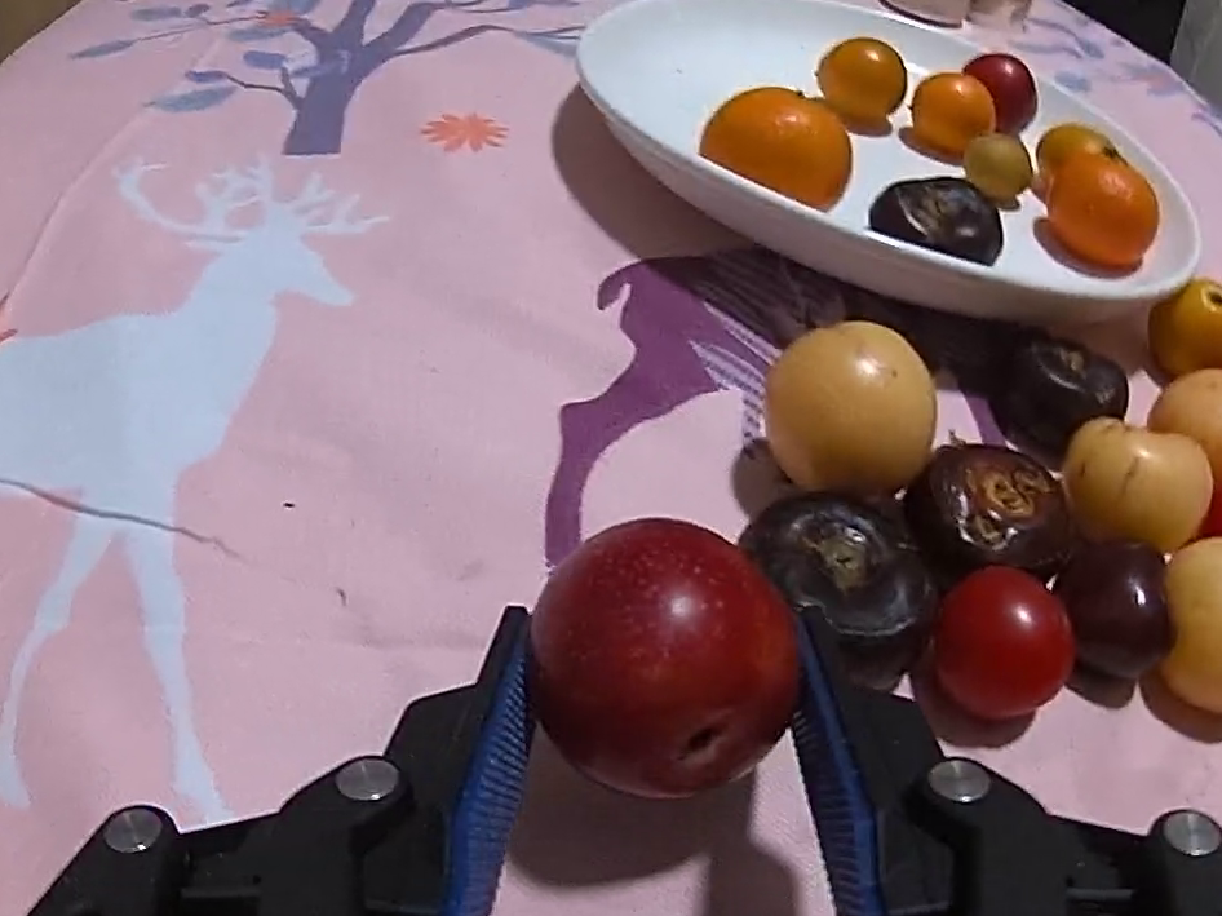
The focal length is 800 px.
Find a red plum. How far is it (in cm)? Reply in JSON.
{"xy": [667, 658], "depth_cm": 9.3}
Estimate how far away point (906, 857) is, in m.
0.07
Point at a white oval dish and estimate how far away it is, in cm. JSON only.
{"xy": [673, 63], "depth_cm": 32.5}
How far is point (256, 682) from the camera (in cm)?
13.3
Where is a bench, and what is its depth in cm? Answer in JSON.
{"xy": [260, 490], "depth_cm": 16.3}
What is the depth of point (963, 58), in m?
0.36
